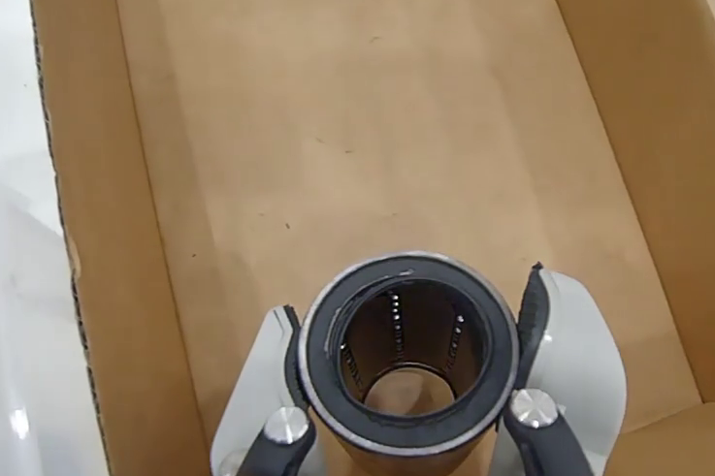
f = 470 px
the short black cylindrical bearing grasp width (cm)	4.8
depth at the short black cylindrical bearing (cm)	9.8
